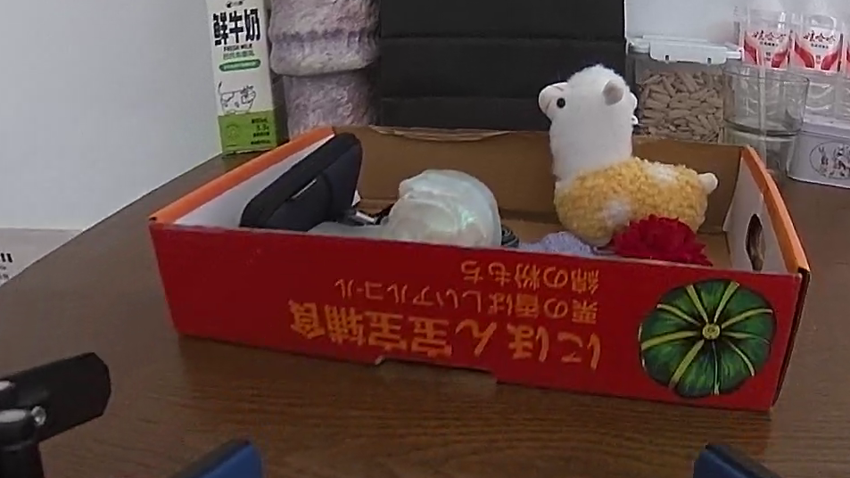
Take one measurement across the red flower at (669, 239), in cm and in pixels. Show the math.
Real size ≈ 5.3 cm
Edge pixels: (618, 234), (701, 243)
Size in pixels = √((701 − 618)² + (243 − 234)²) = 83 px
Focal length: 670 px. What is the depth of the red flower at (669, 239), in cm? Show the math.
Depth = focal length × real size ÷ size in pixels = 670 × 5.3 ÷ 83 = 42.8 cm
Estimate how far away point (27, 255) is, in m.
1.049
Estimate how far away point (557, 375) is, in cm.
30.3
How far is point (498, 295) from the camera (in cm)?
28.9
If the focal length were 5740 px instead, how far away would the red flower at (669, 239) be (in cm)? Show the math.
Depth = focal length × real size ÷ size in pixels = 5740 × 5.3 ÷ 83 = 366.5 cm
